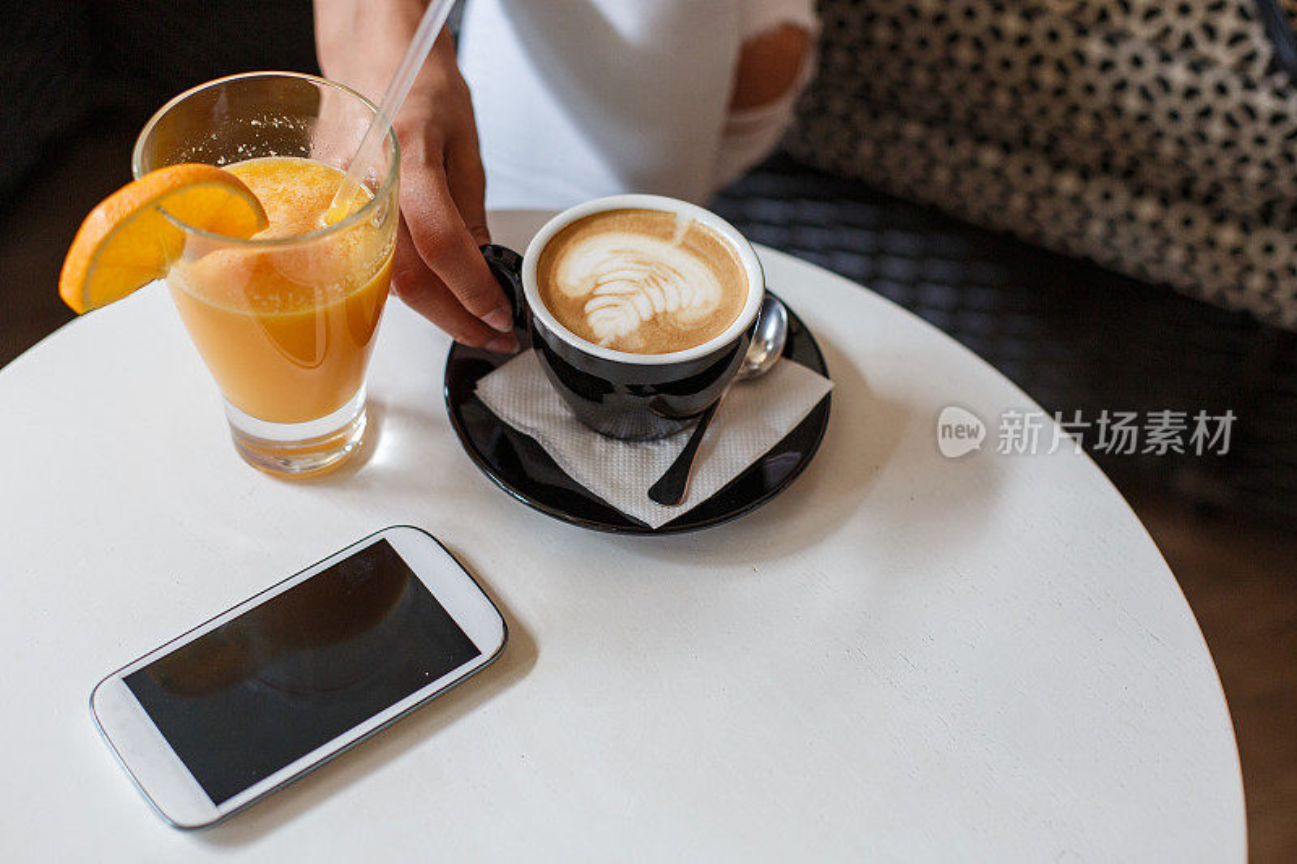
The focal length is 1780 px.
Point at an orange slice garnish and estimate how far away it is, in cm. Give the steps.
Location: (148, 230)
Edges: (59, 282), (240, 180)
Size in the image = sqrt((240 - 59)^2 + (282 - 180)^2) = 208 px
Real size ≈ 6.4 cm
Distance from the camera = focal length * real size / size in the image = 1780 * 6.4 / 208 = 54.8 cm
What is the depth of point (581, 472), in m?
0.614
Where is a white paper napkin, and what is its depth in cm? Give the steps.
Location: (652, 459)
Edges: (500, 417), (830, 388)
Size in the image = sqrt((830 - 500)^2 + (417 - 388)^2) = 331 px
Real size ≈ 11.8 cm
Distance from the camera = focal length * real size / size in the image = 1780 * 11.8 / 331 = 63.5 cm
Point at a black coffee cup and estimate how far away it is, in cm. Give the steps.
Location: (624, 373)
Edges: (482, 253), (728, 383)
Size in the image = sqrt((728 - 482)^2 + (383 - 253)^2) = 278 px
Real size ≈ 9.5 cm
Distance from the camera = focal length * real size / size in the image = 1780 * 9.5 / 278 = 60.8 cm
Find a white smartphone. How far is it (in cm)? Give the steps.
Location: (295, 675)
Edges: (124, 762), (474, 584)
Size in the image = sqrt((474 - 124)^2 + (762 - 584)^2) = 393 px
Real size ≈ 12.4 cm
Distance from the camera = focal length * real size / size in the image = 1780 * 12.4 / 393 = 56.2 cm
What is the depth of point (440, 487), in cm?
62.8
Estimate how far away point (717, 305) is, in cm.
61.6
